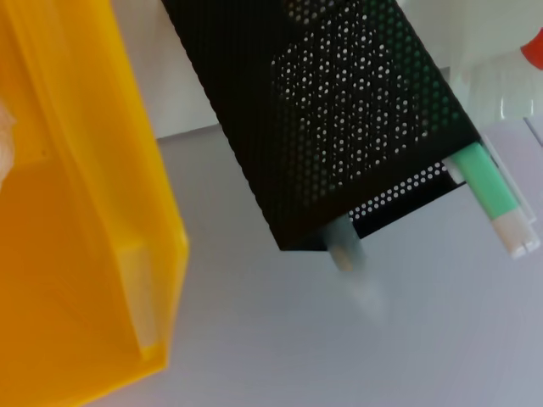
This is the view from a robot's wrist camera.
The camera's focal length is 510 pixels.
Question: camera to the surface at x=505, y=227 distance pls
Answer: about 15.1 cm

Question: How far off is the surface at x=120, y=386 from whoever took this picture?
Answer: about 23.3 cm

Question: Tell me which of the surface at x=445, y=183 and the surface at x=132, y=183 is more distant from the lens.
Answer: the surface at x=445, y=183

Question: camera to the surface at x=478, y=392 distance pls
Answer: about 29.9 cm

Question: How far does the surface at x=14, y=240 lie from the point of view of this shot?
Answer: about 25.3 cm

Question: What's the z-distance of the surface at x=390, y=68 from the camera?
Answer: about 16.3 cm

